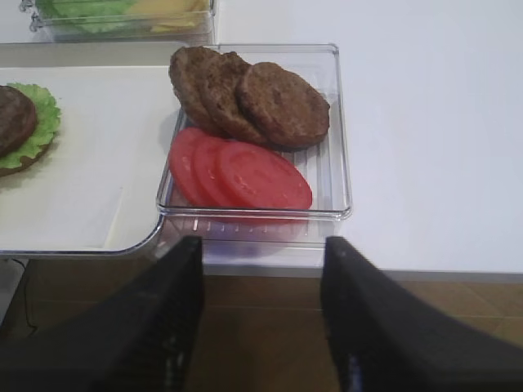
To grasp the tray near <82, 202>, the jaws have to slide left.
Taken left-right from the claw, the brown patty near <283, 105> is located two centimetres right.
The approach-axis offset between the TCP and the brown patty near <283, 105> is twenty-five centimetres.
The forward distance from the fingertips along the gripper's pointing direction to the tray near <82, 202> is twenty-one centimetres.
